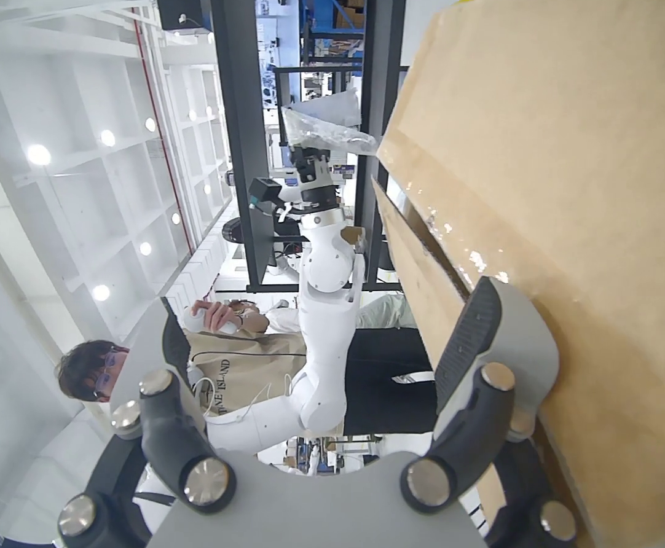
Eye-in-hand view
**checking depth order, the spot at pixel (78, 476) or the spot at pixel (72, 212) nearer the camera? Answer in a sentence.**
The spot at pixel (78, 476) is nearer.

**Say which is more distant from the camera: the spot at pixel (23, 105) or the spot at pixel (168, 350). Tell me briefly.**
The spot at pixel (23, 105), I'd say.

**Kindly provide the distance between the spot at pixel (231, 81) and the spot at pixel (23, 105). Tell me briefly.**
Roughly 12.2 feet.

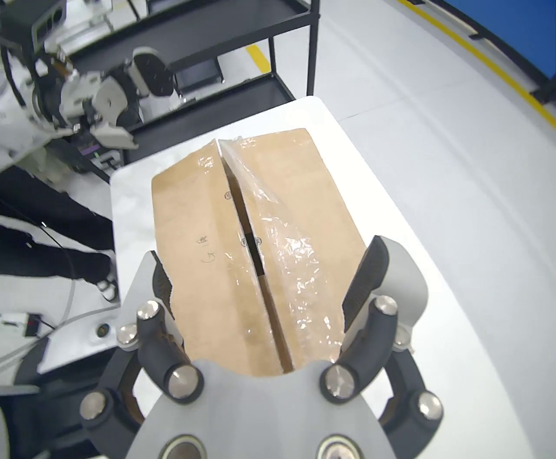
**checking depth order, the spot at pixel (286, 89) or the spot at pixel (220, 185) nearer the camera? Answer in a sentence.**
The spot at pixel (220, 185) is nearer.

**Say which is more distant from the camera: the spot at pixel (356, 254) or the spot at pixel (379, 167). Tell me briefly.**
The spot at pixel (379, 167), I'd say.

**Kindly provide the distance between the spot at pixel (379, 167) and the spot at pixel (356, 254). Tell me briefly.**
Roughly 3.7 feet.

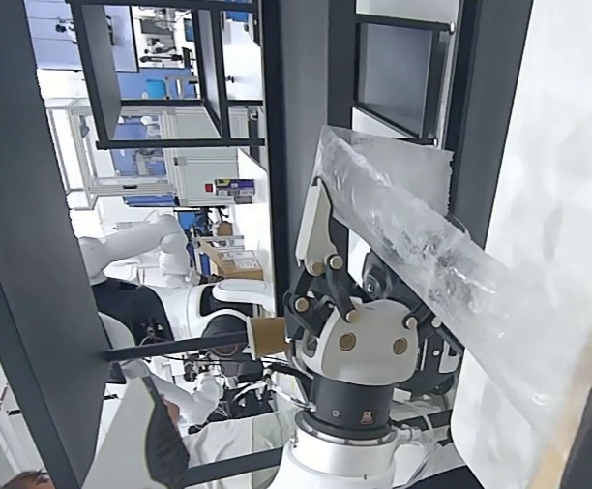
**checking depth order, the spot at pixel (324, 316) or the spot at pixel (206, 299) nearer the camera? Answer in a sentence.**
The spot at pixel (324, 316) is nearer.

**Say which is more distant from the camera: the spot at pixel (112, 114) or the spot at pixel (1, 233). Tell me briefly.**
The spot at pixel (112, 114), I'd say.

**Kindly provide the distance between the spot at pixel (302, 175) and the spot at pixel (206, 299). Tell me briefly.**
Roughly 3.1 feet.

